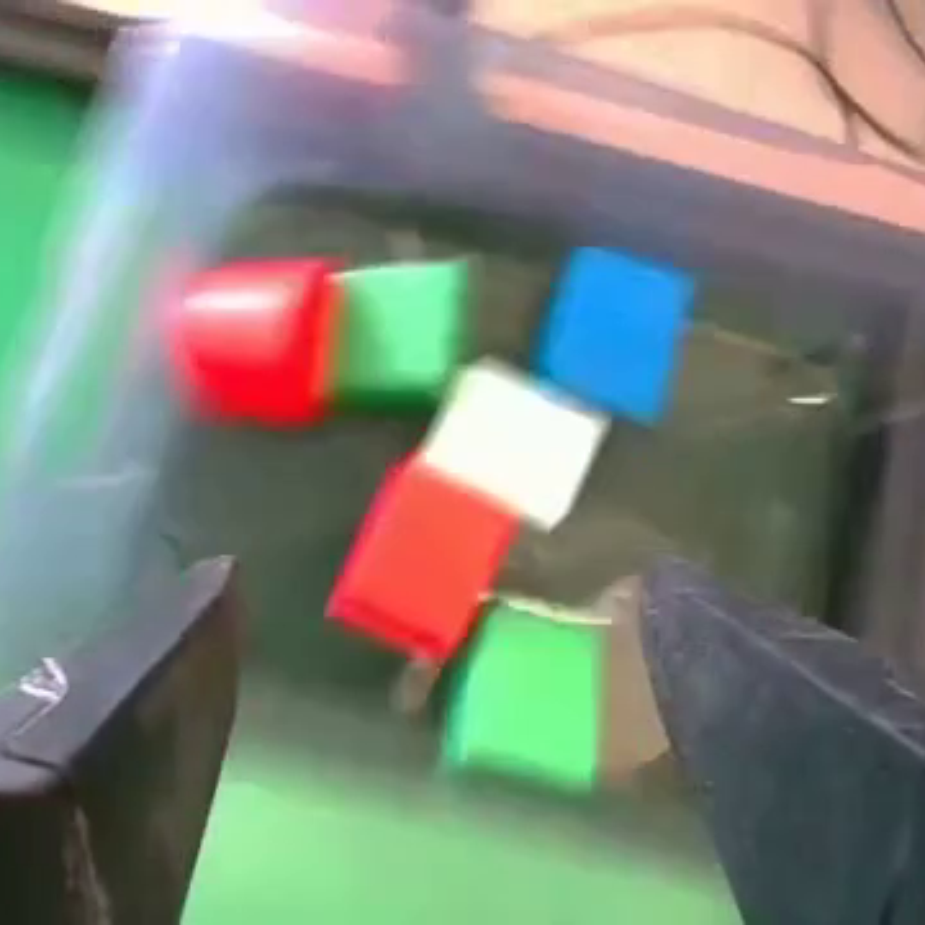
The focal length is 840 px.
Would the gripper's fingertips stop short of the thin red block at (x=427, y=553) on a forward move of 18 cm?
No
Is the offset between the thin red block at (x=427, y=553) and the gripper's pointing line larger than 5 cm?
No
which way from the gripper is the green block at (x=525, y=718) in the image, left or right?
right
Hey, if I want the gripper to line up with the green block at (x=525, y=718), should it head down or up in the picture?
down
